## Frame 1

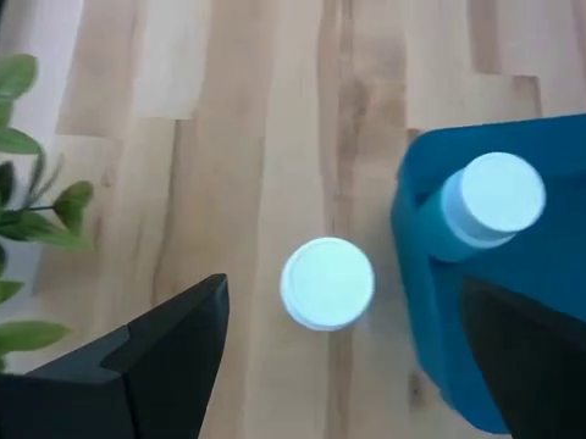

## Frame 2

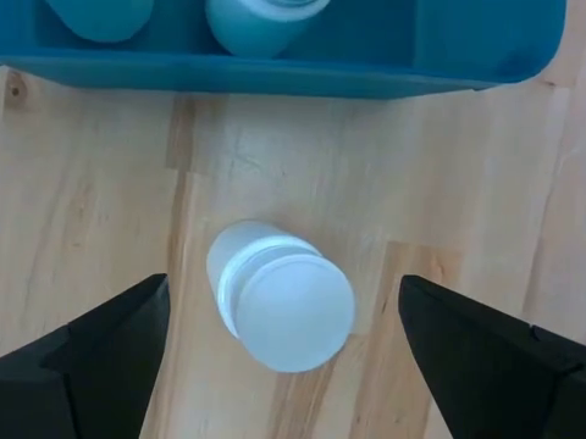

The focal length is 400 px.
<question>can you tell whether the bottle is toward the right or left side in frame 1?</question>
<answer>right</answer>
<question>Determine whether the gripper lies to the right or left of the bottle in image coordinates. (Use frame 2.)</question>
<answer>right</answer>
